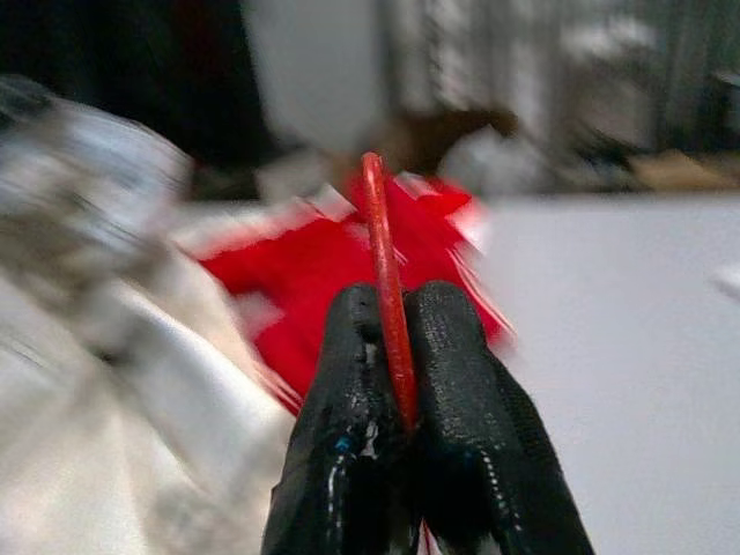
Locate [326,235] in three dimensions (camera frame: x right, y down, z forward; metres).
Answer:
(-0.041, -0.032, 0.428)

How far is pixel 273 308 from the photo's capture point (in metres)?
0.35

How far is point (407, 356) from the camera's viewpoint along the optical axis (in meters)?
0.07

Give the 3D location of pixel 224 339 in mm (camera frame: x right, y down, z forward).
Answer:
(-81, 38, 258)

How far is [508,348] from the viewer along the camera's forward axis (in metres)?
0.34

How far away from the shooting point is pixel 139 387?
0.847 ft

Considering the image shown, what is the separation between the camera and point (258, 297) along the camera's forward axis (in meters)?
0.38

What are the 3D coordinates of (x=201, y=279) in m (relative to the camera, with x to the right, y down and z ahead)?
(-0.105, 0.006, 0.288)

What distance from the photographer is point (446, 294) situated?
81 mm

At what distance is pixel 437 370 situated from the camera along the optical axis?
0.06 meters

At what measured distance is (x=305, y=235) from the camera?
431mm

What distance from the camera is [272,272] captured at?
388 millimetres
